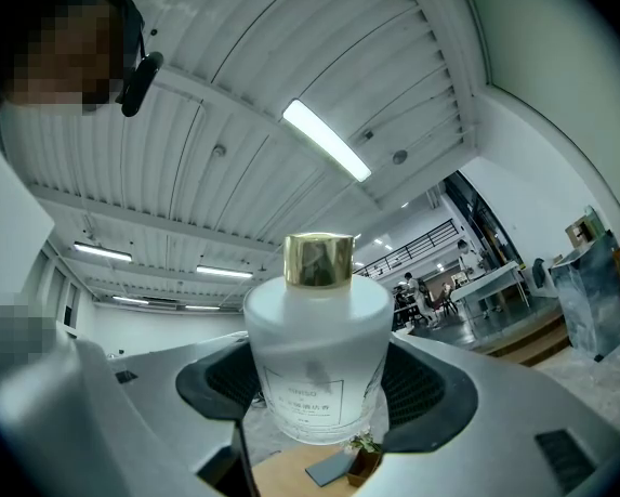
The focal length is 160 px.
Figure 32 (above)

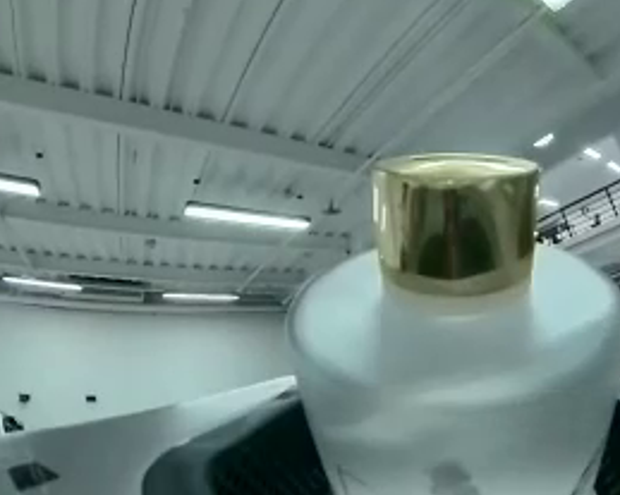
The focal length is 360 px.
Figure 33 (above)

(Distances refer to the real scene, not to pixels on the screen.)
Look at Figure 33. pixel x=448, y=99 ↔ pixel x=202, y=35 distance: 1.8 metres
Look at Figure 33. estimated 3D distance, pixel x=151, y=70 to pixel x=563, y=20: 2.8 metres
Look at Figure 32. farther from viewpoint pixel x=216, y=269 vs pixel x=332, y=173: pixel x=216, y=269
